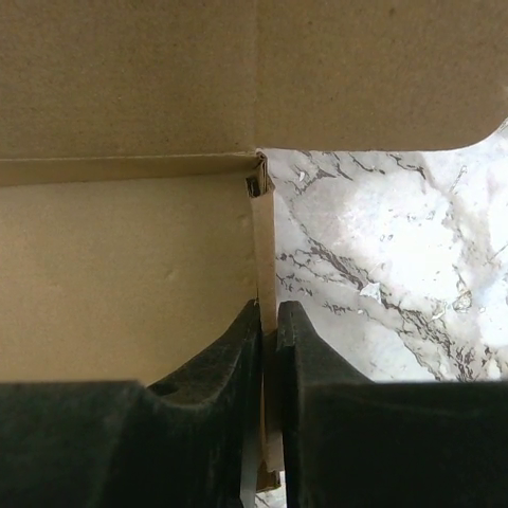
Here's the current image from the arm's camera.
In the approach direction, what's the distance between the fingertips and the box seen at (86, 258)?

Around 1.5 centimetres.

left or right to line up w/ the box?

Left.

